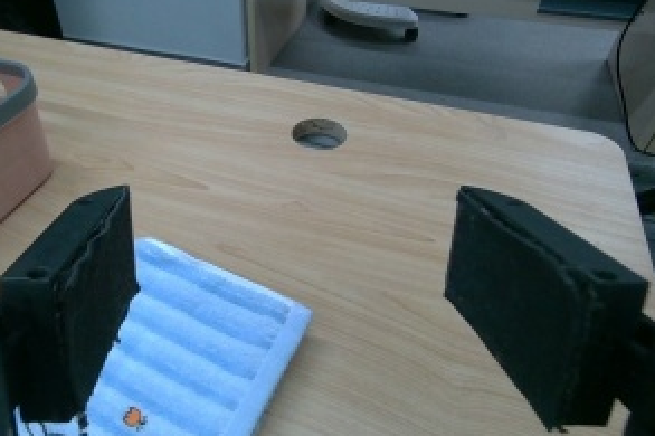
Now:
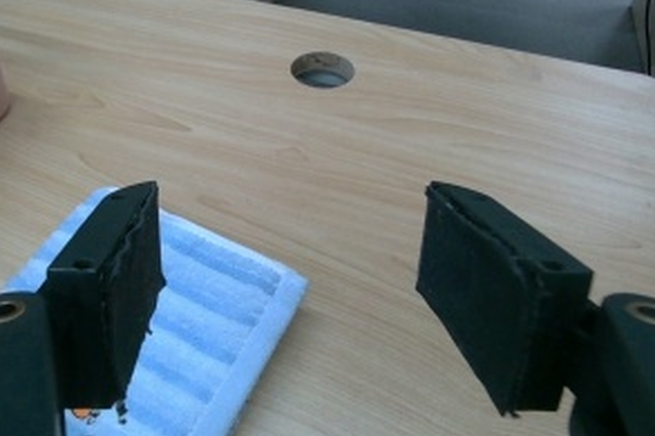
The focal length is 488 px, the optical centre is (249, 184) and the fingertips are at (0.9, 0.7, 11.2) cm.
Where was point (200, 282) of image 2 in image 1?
[223, 315]
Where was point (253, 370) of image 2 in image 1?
[270, 385]
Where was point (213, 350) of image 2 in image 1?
[236, 369]
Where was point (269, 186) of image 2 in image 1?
[276, 235]
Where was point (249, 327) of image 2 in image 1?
[265, 349]
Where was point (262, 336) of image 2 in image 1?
[276, 356]
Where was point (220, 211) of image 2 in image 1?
[236, 257]
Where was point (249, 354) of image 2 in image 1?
[266, 371]
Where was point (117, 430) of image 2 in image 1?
[161, 434]
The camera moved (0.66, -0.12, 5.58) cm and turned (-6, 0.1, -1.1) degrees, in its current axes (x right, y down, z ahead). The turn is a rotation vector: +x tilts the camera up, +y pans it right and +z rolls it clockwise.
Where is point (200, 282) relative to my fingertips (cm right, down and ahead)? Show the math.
Match in image 1: (223, 315)
Lens distortion: small
Corrected for the turn = (223, 315) rotated by (6, -0.1, 1.1) degrees = (221, 261)
Parallax in x = 221 - 200 = 21 px
Pixels from centre = 221 - 249 = -28 px
Depth = (focal length × move right - pixels from centre × move ahead) / parallax = (488 × 0.66 - (-28) × 5.58) / 21 = (322.08 - (-156.24)) / 21 = 478.32 / 21 = 22.8 cm
Right of the camera = (x - centre x) × depth / focal length = (200 - 249) × 22.8 / 488 = -2.3 cm
Down from the camera = (y - centre y) × depth / focal length = (282 - 184) × 22.8 / 488 = 4.6 cm
Offset = (right, down, depth) - fingertips = (-2.3, 4.6, 22.8) - (0.9, 0.7, 11.2) = (-3.2, 3.9, 11.6) cm
Would the fingertips close on that exact spot? no
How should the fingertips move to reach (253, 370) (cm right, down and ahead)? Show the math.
Match in image 1: (270, 385)
Lens distortion: small
Corrected for the turn = (270, 385) rotated by (6, -0.1, 1.1) degrees = (265, 328)
Parallax in y = 328 - 370 = -42 px
Pixels from centre = 328 - 184 = 144 px
Depth = (focal length × move down - pixels from centre × move ahead) / parallax = (488 × (-0.12) - 144 × 5.58) / (-42) = (-58.56 - 803.52) / (-42) = -862.08 / (-42) = 20.5 cm
Right of the camera = (x - centre x) × depth / focal length = (253 - 249) × 20.5 / 488 = 0.2 cm
Down from the camera = (y - centre y) × depth / focal length = (370 - 184) × 20.5 / 488 = 7.8 cm
Offset = (right, down, depth) - fingertips = (0.2, 7.8, 20.5) - (0.9, 0.7, 11.2) = (-0.7, 7.1, 9.3) cm
Would the fingertips close on that exact spot? no
